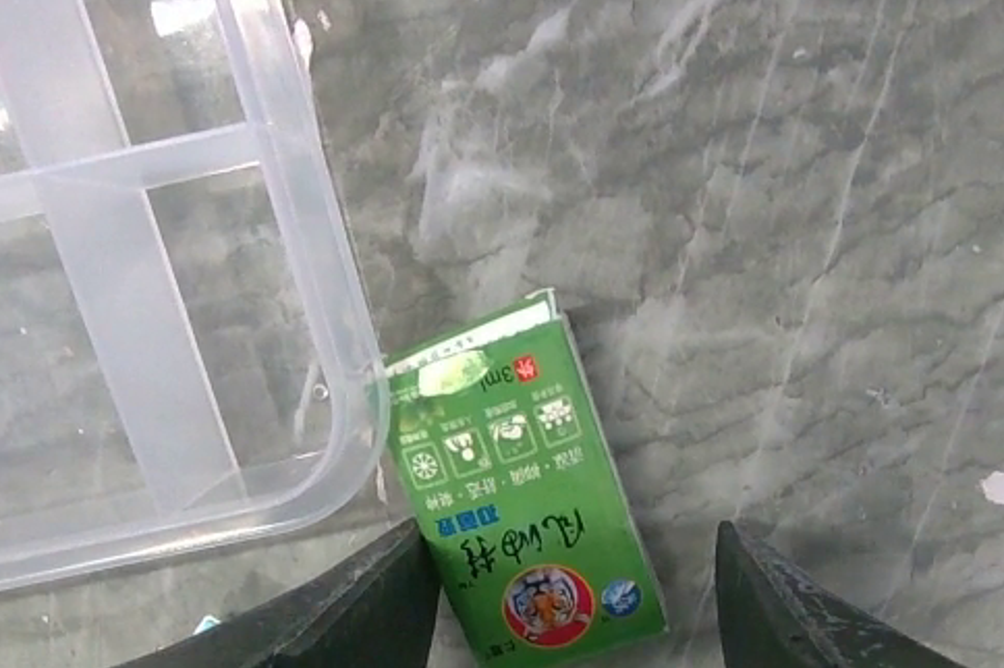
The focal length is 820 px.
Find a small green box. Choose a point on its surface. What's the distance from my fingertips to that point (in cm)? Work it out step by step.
Where the fingertips would meet: at (614, 547), depth ≈ 14.9 cm
Small green box: at (517, 490), depth ≈ 13.2 cm
Ahead = object depth - fingertip depth = 13.2 - 14.9 = -1.7 cm
Right of the fingertips ≈ -1.6 cm
Down from the fingertips ≈ -1.1 cm
Distance = √(ahead² + right² + down²) = √((-1.7)² + (-1.6)² + (-1.1)²) = 2.6 cm
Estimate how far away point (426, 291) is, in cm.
14.3
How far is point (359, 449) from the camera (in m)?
0.148
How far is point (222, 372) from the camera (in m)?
0.145
